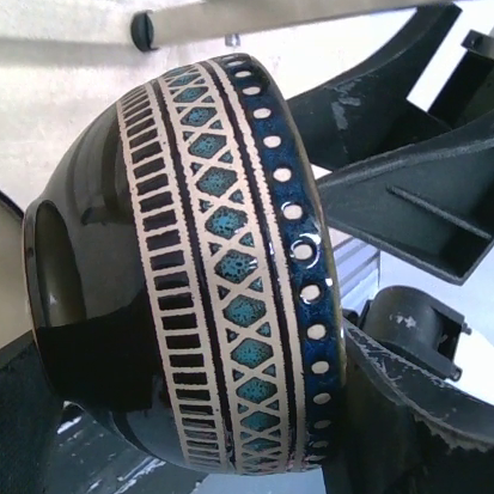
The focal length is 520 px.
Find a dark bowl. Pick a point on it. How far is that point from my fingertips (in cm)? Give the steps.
Where the fingertips would meet: pixel (199, 320), depth: about 14.8 cm
Dark bowl: pixel (182, 269), depth: about 9.4 cm
Forward = object depth - fingertip depth = 9.4 - 14.8 = -5.4 cm
Right of the fingertips: about 0.0 cm
Down from the fingertips: about -1.8 cm
Total distance = sqrt(forward^2 + right^2 + down^2) = sqrt((-5.4)^2 + 0.0^2 + (-1.8)^2) = 5.7 cm
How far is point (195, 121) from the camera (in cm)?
10.3
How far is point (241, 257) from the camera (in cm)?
9.3
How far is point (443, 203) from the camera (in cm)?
20.6
